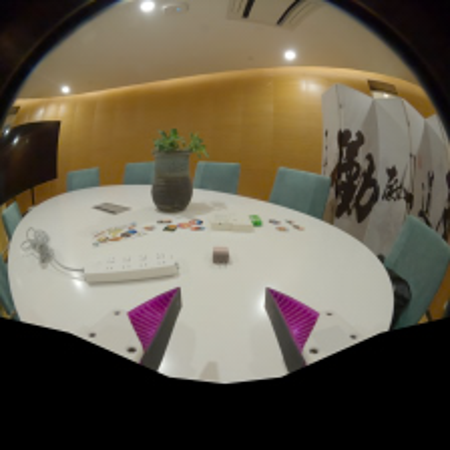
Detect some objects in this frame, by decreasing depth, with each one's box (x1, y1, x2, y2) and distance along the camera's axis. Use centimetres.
- teal chair: [123, 163, 155, 185], 173.9 cm
- teal chair: [193, 161, 241, 195], 163.1 cm
- teal chair: [269, 167, 331, 219], 122.0 cm
- gray flat card: [94, 203, 129, 215], 80.8 cm
- dark gray vase: [151, 151, 193, 213], 72.5 cm
- green object: [249, 215, 263, 227], 68.9 cm
- green plant: [155, 129, 209, 157], 65.0 cm
- white power strip: [211, 213, 253, 231], 63.8 cm
- white power strip: [84, 253, 179, 283], 32.4 cm

